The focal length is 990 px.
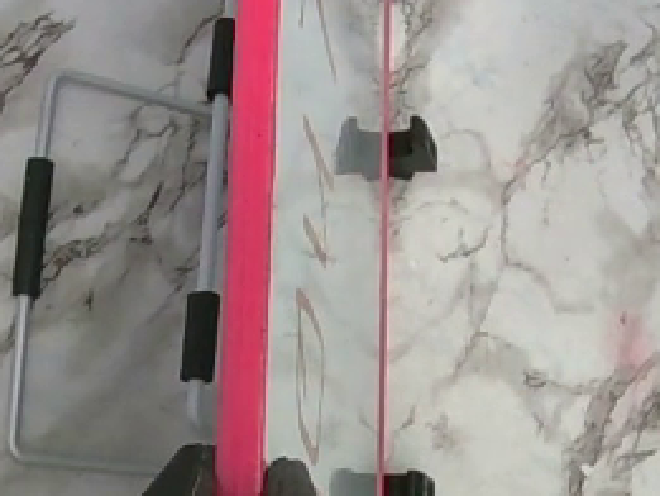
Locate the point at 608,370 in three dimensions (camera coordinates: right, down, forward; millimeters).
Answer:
(139, 62, 499)

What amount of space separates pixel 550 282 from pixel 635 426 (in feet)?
0.28

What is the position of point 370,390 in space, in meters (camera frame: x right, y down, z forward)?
(0.017, 0.062, 0.429)

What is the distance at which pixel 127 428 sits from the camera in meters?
0.37

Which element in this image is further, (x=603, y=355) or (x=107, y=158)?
(x=603, y=355)

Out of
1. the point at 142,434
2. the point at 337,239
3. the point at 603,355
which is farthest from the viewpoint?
the point at 603,355

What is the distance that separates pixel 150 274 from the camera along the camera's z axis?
393mm

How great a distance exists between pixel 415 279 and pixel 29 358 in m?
0.18

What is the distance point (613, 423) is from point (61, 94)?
0.995 ft

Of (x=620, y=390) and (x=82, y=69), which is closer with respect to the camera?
(x=82, y=69)

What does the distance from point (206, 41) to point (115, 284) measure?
11.7 centimetres

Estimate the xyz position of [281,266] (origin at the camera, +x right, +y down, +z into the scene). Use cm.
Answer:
(-2.1, 0.9, 42.3)

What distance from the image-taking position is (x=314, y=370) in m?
0.42

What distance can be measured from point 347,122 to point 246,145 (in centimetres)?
32.2

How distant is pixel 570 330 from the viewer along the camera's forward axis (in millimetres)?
493

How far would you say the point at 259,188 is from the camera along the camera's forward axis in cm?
13.8

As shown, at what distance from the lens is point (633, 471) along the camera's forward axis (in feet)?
1.61

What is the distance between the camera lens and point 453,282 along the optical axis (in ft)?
1.53

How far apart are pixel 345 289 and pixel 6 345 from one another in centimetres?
14.9

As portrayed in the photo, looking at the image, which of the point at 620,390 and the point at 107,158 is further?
the point at 620,390

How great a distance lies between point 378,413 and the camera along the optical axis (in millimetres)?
427

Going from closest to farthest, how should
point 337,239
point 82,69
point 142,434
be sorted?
point 142,434
point 82,69
point 337,239

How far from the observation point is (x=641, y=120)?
55.4 centimetres
